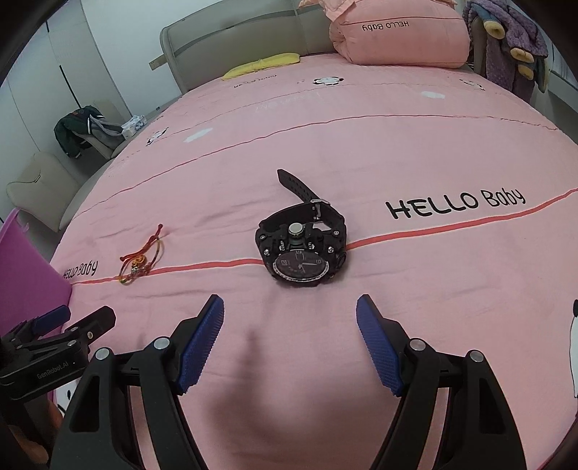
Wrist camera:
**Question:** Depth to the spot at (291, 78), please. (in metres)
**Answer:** 0.641 m.

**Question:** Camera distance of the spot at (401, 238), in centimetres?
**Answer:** 16.3 cm.

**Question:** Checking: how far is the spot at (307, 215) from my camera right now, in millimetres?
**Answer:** 182 mm.

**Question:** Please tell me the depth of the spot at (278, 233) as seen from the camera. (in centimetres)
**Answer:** 14.6 cm.

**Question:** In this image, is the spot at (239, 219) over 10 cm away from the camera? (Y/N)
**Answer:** Y.

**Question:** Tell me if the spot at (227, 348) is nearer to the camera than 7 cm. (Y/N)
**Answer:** N.

